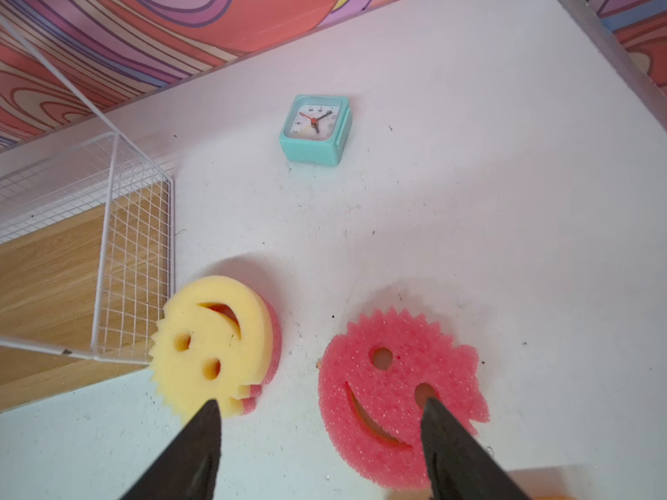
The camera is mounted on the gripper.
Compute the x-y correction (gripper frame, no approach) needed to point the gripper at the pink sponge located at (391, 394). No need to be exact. right: 0.05 metres, then down: 0.08 metres
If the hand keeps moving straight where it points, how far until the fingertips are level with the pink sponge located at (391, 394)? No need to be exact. 0.07 metres
